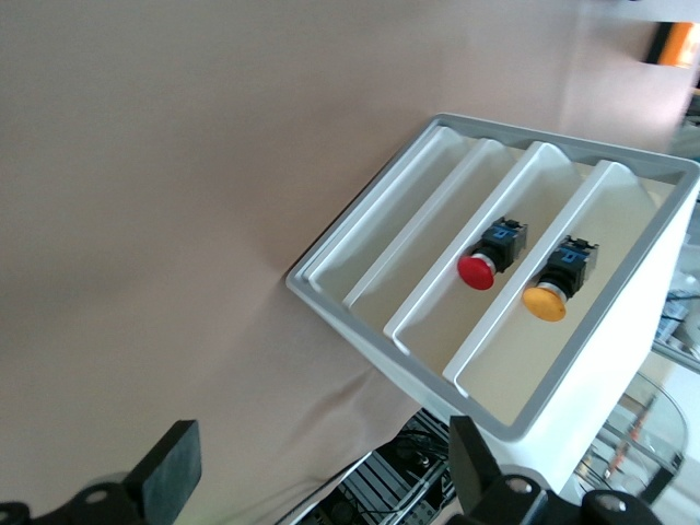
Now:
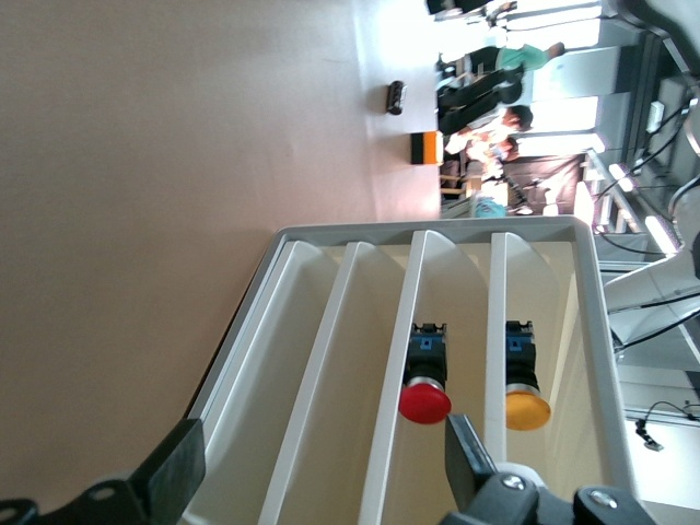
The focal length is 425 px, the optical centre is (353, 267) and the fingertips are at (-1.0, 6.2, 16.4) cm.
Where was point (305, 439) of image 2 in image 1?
[390, 267]
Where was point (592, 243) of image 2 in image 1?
[690, 192]
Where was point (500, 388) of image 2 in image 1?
[524, 278]
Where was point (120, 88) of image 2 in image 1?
out of view
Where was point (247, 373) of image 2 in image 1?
[376, 214]
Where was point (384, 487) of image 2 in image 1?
[417, 306]
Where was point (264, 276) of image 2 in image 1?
[409, 149]
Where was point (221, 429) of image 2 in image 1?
[344, 245]
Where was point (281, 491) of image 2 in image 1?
[362, 289]
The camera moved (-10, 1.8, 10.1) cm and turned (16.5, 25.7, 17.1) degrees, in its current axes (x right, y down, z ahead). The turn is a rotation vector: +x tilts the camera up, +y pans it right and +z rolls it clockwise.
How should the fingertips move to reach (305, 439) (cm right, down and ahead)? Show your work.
In image 1: (390, 267)
Lens distortion: small
Without the rotation = (390, 267) rotated by (-16.5, -25.7, -17.1) degrees = (210, 416)
Parallax in x = 210 - 305 = -95 px
Pixels from centre = 210 - 353 = -143 px
Depth = (focal length × move right - pixels from centre × move ahead) / parallax = (425 × (-10) - (-143) × 10.1) / (-95) = (-4250 - (-1444.3)) / (-95) = -2805.7 / (-95) = 29.5 cm
Right of the camera = (x - centre x) × depth / focal length = (305 - 353) × 29.5 / 425 = -3.3 cm
Down from the camera = (y - centre y) × depth / focal length = (439 - 267) × 29.5 / 425 = 11.9 cm
From the fingertips = (right, down, depth) - fingertips = (-3.3, 11.9, 29.5) - (-1.0, 6.2, 16.4) = (-2.3, 5.7, 13.1) cm
Is that point where the fingertips would close? no
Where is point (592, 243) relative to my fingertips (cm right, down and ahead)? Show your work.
In image 1: (690, 192)
Lens distortion: small
Without the rotation = (690, 192) rotated by (-16.5, -25.7, -17.1) degrees = (434, 267)
Parallax in x = 434 - 592 = -158 px
Pixels from centre = 434 - 353 = 81 px
Depth = (focal length × move right - pixels from centre × move ahead) / parallax = (425 × (-10) - 81 × 10.1) / (-158) = (-4250 - 818.1) / (-158) = -5068.1 / (-158) = 32.1 cm
Right of the camera = (x - centre x) × depth / focal length = (592 - 353) × 32.1 / 425 = 18.1 cm
Down from the camera = (y - centre y) × depth / focal length = (243 - 267) × 32.1 / 425 = -1.8 cm
From the fingertips = (right, down, depth) - fingertips = (18.1, -1.8, 32.1) - (-1.0, 6.2, 16.4) = (19.1, -8.0, 15.7) cm
Is that point where the fingertips would close? no
